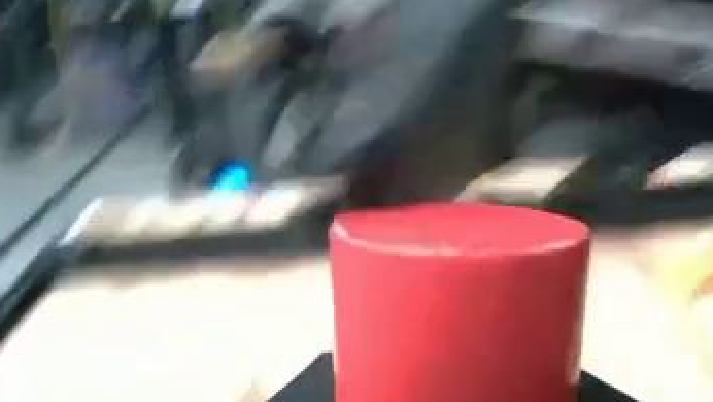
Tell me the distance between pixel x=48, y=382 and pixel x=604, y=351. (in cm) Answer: 43.6 cm
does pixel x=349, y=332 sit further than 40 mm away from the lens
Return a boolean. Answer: True
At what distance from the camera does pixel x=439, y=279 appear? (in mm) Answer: 70 mm
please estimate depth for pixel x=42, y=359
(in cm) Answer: 56.3 cm
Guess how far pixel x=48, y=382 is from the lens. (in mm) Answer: 528 mm
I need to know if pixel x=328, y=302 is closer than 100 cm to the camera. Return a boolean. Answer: True
